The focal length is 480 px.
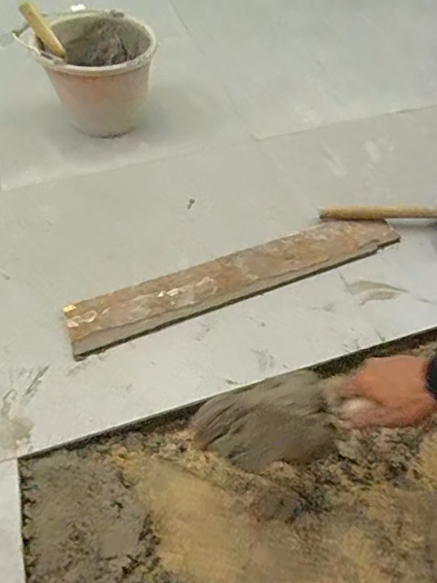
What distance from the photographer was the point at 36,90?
1.250m

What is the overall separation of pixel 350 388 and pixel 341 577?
0.272 metres

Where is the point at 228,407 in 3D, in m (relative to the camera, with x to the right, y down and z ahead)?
(0.013, 0.144, 0.597)

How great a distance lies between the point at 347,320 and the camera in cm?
82.8

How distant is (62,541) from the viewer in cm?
64.2

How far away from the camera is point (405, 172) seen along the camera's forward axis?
1.092m

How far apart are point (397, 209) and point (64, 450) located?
745mm

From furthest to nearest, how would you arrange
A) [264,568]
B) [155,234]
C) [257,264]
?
[155,234], [257,264], [264,568]

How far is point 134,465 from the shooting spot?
707 millimetres

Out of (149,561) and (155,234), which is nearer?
(149,561)

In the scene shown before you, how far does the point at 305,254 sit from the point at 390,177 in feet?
1.162

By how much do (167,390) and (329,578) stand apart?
1.108 ft

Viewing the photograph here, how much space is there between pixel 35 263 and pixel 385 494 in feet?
2.357

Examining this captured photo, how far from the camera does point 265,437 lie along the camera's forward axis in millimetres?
596

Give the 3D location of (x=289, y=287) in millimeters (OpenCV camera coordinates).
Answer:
(127, -8, 856)

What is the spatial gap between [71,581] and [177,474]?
0.183 metres

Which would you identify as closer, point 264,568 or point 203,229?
point 264,568

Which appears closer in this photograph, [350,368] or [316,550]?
[316,550]

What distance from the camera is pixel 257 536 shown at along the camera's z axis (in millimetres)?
662

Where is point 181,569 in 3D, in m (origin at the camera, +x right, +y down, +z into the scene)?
(-0.048, 0.365, 0.639)

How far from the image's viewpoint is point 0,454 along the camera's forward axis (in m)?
0.694

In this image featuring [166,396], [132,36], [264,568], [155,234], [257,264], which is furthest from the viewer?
[132,36]

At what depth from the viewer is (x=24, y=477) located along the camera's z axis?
0.683 m
